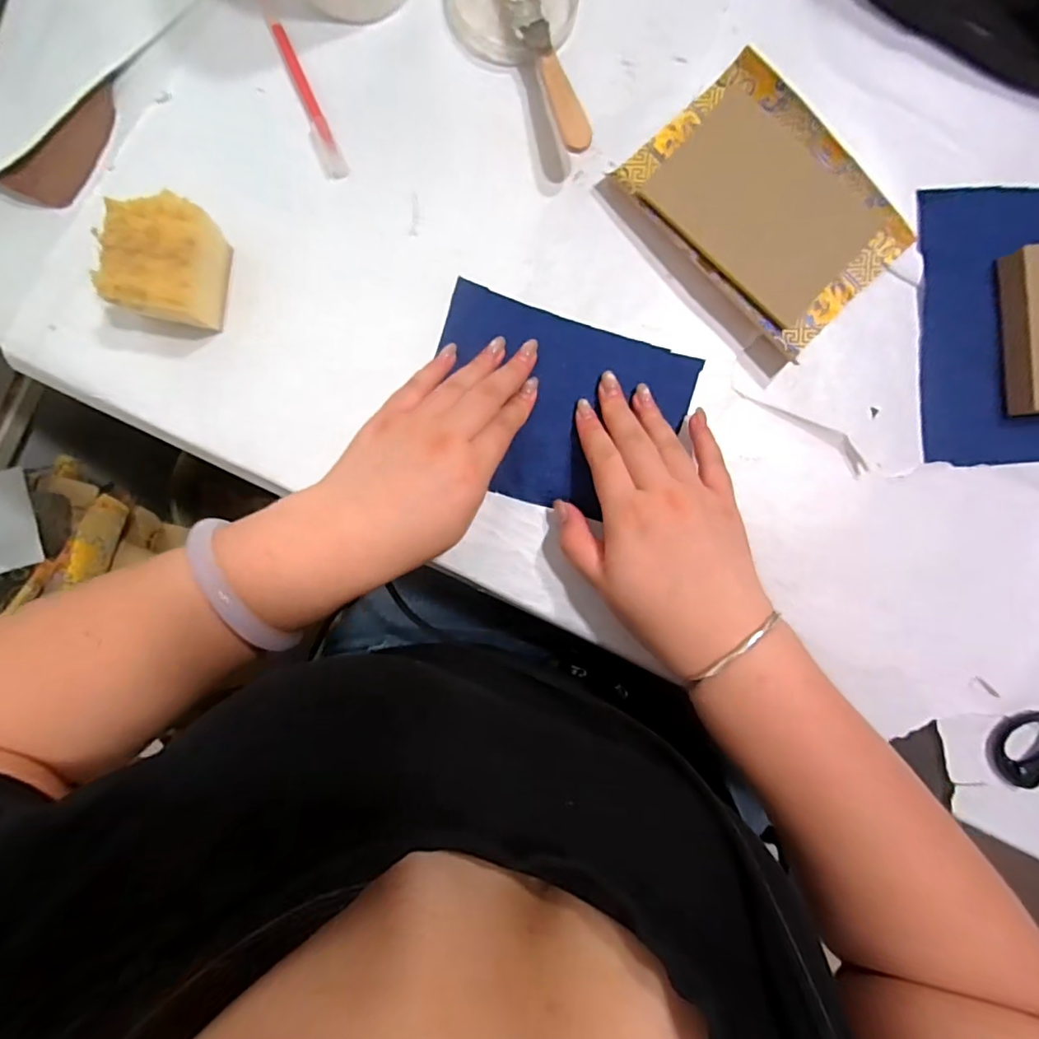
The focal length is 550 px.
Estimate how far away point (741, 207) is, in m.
0.353
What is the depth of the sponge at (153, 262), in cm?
33.7
